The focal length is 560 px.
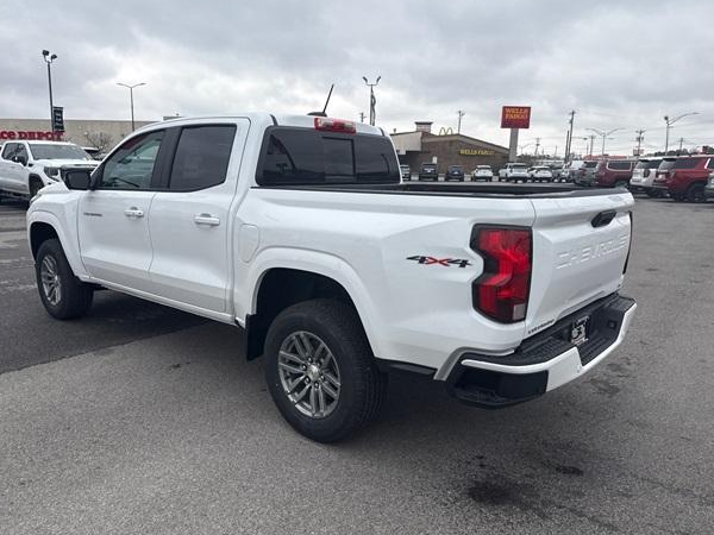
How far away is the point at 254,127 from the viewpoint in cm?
376

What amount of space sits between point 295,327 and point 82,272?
2.82 meters

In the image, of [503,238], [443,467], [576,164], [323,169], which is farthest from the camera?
[576,164]

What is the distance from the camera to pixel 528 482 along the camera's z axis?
300cm

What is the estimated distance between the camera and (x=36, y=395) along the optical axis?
390cm

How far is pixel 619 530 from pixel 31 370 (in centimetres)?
414

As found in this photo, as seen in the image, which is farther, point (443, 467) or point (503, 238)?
point (443, 467)

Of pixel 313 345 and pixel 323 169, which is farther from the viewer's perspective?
pixel 323 169

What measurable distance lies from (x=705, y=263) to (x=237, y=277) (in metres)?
9.21

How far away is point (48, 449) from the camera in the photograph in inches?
126

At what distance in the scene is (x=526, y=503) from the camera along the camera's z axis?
2.81m

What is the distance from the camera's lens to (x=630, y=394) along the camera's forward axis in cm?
416

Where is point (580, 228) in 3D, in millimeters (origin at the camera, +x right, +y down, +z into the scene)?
(1169, -203, 2950)

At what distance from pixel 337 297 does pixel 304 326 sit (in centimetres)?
28

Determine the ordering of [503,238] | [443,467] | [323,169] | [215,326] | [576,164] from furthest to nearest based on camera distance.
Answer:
1. [576,164]
2. [215,326]
3. [323,169]
4. [443,467]
5. [503,238]

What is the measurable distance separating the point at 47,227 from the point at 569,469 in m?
5.26

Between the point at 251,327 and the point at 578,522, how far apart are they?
2138mm

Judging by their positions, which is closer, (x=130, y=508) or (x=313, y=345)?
(x=130, y=508)

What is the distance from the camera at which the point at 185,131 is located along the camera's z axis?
4194 mm

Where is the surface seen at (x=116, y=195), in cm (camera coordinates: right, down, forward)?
(-198, -59, 459)

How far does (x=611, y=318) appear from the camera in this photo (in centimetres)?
352

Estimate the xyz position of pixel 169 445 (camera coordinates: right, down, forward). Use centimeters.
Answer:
(-110, 104, 328)

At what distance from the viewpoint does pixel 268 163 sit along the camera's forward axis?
377 centimetres
